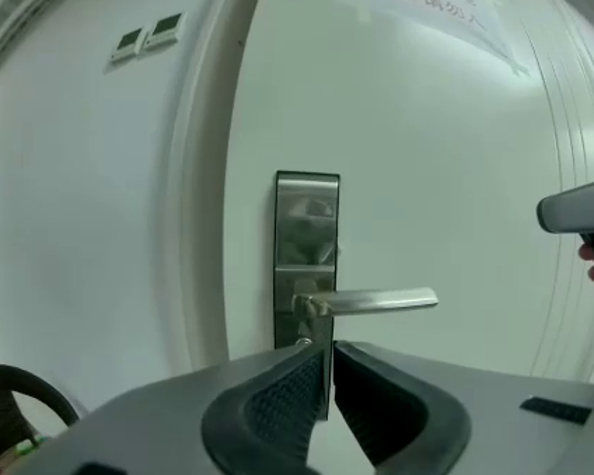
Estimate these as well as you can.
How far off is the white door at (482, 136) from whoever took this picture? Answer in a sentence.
The depth is 21.7 cm.
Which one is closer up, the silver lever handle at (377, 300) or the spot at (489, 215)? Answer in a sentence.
I'd say the silver lever handle at (377, 300).
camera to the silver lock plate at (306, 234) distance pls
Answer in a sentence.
The depth is 22.2 cm.
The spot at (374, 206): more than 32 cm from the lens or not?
No.
